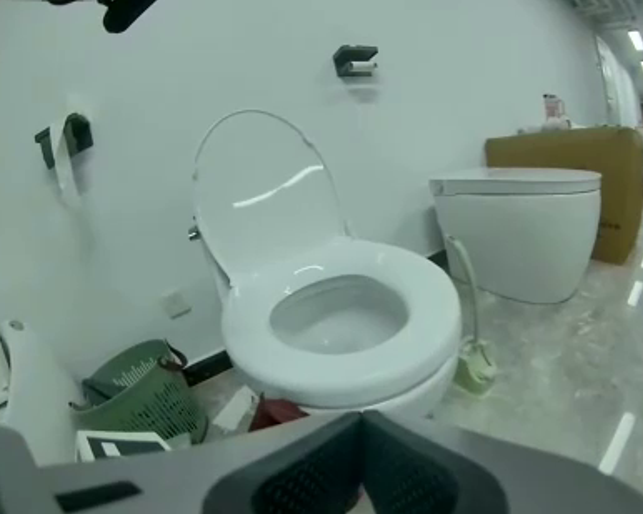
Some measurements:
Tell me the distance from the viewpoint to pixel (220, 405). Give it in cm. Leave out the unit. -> 81
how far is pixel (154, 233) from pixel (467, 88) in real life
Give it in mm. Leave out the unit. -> 1728
